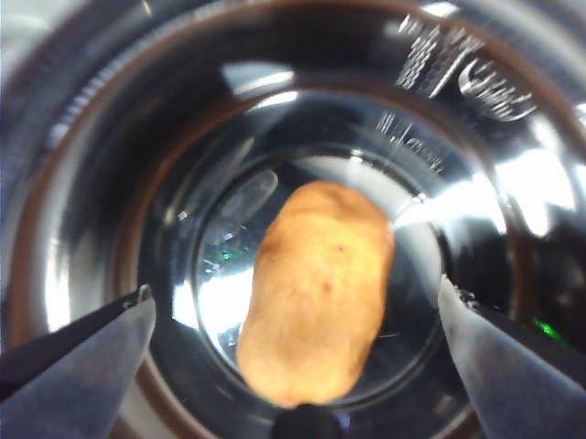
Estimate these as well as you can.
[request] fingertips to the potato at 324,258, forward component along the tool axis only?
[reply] In the gripper's forward direction, the gap from the tips to the potato at 324,258 measures 0.02 m.
